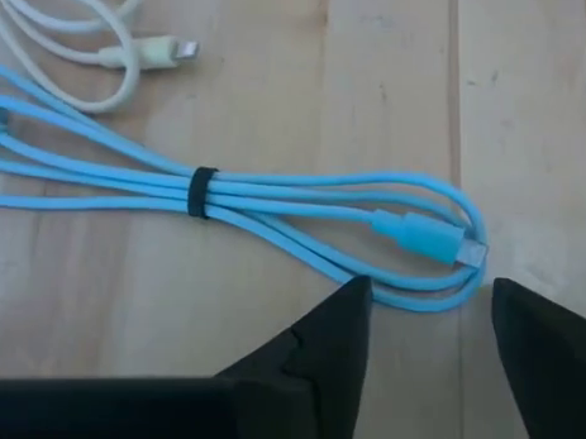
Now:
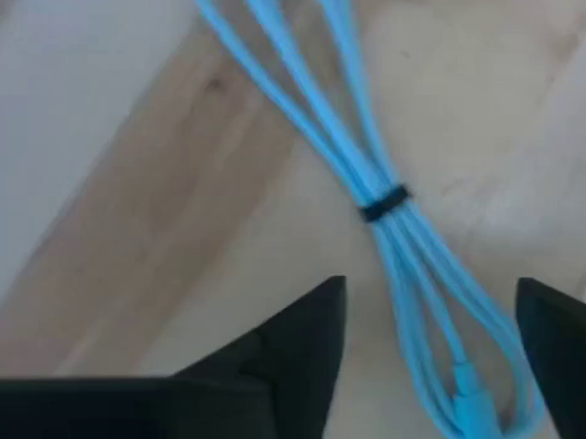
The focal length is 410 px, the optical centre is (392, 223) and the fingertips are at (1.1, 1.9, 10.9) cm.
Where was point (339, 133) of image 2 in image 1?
[138, 175]
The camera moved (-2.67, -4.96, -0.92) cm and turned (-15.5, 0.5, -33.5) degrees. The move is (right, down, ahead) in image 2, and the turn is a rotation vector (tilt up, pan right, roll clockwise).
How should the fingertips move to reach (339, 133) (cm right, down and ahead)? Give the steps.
In image 1: (138, 175)
Lens distortion: small
Without the rotation = (138, 175) rotated by (15.5, -0.5, 33.5) degrees = (213, -95)
Shift in y = -95 − 133 = -228 px
Pixels from centre = -95 − 223 = -318 px
Depth = (focal length × move down − pixels from centre × move ahead) / shift = (410 × (-4.96) − (-318) × (-0.92)) / (-228) = (-2033.6 − 292.56) / (-228) = -2326.16 / (-228) = 10.2 cm
Right of the camera = (x − centre x) × depth / focal length = (339 − 392) × 10.2 / 410 = -1.3 cm
Down from the camera = (y − centre y) × depth / focal length = (133 − 223) × 10.2 / 410 = -2.2 cm
From the fingertips = (right, down, depth) − fingertips = (-1.3, -2.2, 10.2) − (1.1, 1.9, 10.9) = (-2.4, -4.1, -0.7) cm
Between the fingers? no
